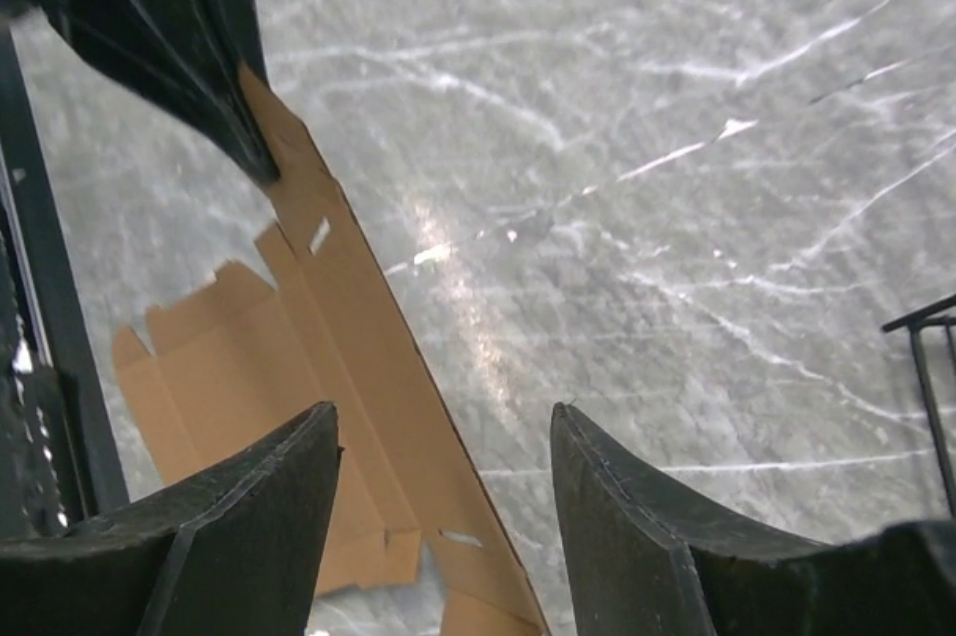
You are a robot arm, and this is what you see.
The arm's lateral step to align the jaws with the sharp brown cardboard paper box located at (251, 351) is 98 mm to the left.
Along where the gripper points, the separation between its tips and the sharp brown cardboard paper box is 105 mm.
